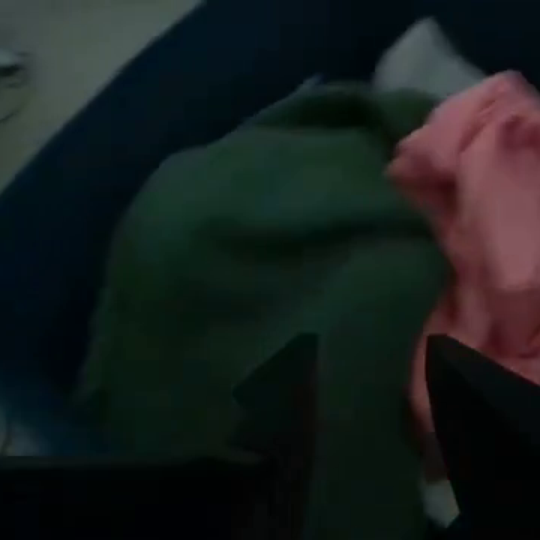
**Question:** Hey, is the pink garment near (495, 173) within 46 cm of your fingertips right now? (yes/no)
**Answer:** Yes

